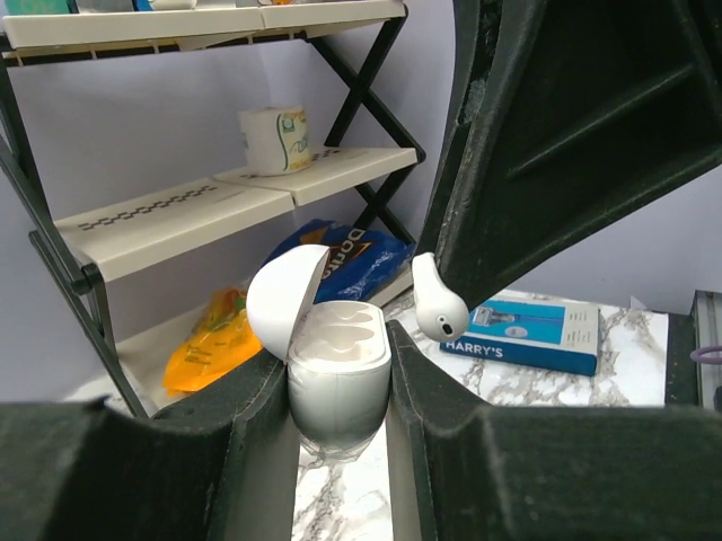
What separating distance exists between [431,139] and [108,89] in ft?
1.607

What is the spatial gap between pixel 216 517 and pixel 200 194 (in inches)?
24.80

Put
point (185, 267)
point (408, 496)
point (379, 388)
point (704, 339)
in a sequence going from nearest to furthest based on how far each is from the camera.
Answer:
point (408, 496) < point (379, 388) < point (704, 339) < point (185, 267)

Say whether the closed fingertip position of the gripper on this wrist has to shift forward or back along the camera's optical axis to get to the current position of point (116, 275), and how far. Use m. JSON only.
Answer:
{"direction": "forward", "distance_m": 0.281}

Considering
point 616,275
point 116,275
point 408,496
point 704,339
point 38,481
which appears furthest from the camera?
point 616,275

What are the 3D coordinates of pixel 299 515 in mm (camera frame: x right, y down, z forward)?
(-61, 225, 412)

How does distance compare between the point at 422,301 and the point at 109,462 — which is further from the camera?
the point at 422,301

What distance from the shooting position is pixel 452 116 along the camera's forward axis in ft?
0.425

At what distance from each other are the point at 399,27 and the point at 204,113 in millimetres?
349

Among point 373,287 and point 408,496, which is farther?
point 373,287

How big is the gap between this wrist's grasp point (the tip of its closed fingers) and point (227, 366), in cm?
41.1

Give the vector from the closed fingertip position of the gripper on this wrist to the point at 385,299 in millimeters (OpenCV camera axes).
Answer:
(41, 19, 567)

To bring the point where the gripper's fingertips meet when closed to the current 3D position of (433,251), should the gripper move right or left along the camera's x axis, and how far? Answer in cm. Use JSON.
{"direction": "right", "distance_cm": 2.6}

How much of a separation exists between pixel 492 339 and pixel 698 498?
556 mm

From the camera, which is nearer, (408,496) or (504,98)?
(408,496)

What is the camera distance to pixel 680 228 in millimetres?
607

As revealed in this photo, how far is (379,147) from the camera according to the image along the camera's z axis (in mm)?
776

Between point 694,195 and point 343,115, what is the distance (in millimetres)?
545

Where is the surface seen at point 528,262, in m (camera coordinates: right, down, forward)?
(0.043, -0.004, 0.116)

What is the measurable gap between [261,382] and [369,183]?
2.515 feet

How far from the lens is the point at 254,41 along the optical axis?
25.32 inches

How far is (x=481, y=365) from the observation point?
568 mm

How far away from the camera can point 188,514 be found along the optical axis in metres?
0.053

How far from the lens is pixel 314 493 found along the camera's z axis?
1.417 feet

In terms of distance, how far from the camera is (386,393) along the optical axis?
0.101 meters

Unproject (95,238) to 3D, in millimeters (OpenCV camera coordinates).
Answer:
(-306, -43, 499)

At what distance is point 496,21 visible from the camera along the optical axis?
0.122 m
